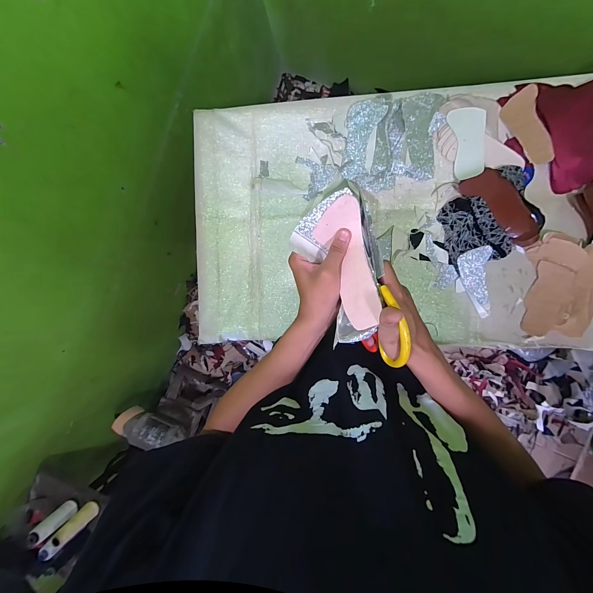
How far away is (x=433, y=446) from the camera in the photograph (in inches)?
10.59

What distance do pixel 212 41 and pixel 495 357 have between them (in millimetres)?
1764

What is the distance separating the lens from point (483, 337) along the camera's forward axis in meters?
0.675

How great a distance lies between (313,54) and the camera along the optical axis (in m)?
1.244

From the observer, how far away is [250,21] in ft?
3.322

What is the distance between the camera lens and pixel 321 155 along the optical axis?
26.86 inches

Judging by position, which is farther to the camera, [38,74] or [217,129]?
[217,129]

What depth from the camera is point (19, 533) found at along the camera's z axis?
2.684ft

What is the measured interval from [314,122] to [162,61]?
466 millimetres

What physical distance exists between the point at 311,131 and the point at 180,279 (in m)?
0.903

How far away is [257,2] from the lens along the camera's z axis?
100.4cm

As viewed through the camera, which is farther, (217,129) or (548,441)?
(548,441)

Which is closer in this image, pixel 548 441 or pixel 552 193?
pixel 552 193

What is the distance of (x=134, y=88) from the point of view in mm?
706

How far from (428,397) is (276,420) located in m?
0.197

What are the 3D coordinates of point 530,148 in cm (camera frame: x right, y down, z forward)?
(52.3, -33.3, 60.6)

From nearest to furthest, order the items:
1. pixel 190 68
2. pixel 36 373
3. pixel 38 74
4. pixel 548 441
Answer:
pixel 38 74, pixel 36 373, pixel 190 68, pixel 548 441

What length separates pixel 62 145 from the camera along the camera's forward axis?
61.7cm

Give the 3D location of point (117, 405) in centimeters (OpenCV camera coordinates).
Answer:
(-75.7, 46.0, 119.4)

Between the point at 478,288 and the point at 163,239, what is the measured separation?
1047mm

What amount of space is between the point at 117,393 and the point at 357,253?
124.6 centimetres

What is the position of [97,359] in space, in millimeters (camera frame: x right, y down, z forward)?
(-700, 218, 990)

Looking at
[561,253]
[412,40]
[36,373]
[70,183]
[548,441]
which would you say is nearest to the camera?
[561,253]
